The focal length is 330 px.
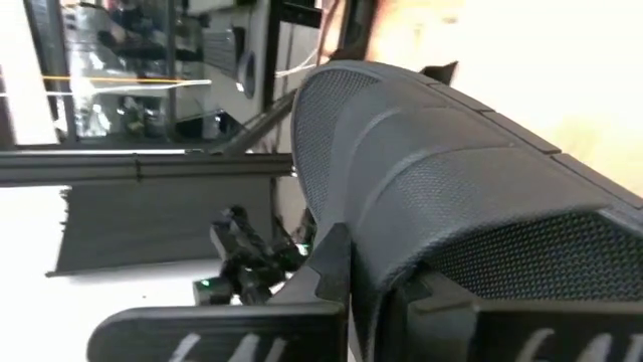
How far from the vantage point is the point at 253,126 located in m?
0.55

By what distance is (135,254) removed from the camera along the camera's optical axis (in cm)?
273.5

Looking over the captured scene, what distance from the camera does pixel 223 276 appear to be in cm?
63.2

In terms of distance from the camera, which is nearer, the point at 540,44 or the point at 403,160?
the point at 403,160

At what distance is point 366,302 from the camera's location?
0.268 feet

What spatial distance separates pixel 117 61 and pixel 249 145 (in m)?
3.15

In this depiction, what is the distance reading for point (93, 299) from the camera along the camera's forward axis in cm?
251.2

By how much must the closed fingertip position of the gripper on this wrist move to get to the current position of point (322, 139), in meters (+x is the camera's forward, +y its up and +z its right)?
(0.039, 0.037, -0.013)

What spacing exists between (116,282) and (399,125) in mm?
3197

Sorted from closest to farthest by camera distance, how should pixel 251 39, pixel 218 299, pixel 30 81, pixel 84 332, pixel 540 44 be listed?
pixel 540 44, pixel 218 299, pixel 251 39, pixel 84 332, pixel 30 81

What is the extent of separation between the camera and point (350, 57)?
1.904 feet

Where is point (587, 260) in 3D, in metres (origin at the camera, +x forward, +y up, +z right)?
(0.090, -0.022, 0.072)

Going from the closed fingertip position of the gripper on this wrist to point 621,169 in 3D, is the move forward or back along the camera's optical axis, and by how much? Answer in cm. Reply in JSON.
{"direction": "forward", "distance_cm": 16.7}

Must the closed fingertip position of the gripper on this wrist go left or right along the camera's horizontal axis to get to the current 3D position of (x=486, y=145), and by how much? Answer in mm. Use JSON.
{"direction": "right", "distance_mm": 33}

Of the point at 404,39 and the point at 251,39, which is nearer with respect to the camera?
the point at 404,39

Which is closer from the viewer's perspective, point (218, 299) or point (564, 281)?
point (564, 281)

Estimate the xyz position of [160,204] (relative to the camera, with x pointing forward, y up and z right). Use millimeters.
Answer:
(2990, -223, -1549)

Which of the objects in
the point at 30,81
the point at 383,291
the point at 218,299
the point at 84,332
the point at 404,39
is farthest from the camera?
the point at 30,81

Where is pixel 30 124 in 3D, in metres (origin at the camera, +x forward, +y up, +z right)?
(2.863, 0.499, -2.646)

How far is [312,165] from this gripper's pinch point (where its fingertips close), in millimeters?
54

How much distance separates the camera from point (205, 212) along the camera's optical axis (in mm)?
3083

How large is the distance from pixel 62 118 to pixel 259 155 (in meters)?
3.38

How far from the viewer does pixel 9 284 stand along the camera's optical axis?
7.917 feet

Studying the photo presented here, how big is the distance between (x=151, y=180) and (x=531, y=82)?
1.697 ft

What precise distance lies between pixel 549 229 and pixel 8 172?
1.878 feet

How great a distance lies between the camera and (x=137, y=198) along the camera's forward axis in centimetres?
296.3

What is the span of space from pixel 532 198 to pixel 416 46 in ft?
1.51
